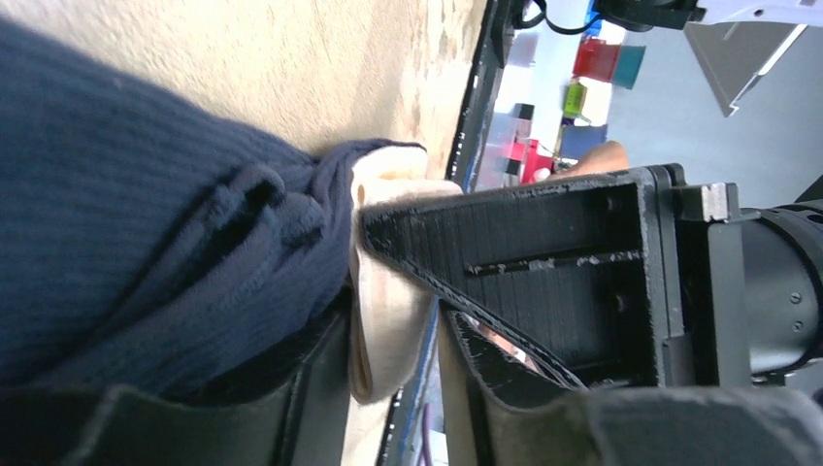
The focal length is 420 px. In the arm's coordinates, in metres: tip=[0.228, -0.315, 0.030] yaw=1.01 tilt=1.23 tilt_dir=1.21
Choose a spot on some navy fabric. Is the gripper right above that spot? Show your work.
Navy fabric: pixel (176, 225)
Where the gripper would land: (396, 304)
Gap right in the picture ≈ -0.055 m
Gap up in the picture ≈ 0.067 m
Picture right, in the arm's axes = (cos(yaw), sin(yaw)) = (cos(1.01), sin(1.01)) = (0.532, 0.847)
Picture up, in the arm's axes = (-sin(yaw), cos(yaw)) = (-0.847, 0.532)
Move = gap right × picture right + gap up × picture up = -0.055 × (0.532, 0.847) + 0.067 × (-0.847, 0.532) = (-0.086, -0.011) m
New position = tip + move = (0.228, -0.315) + (-0.086, -0.011) = (0.142, -0.326) m
Length of the move = √((-0.086)² + (-0.011)²) = 0.087 m
Lined up (within 0.02 m)? 0.087 ≥ 0.02, so no
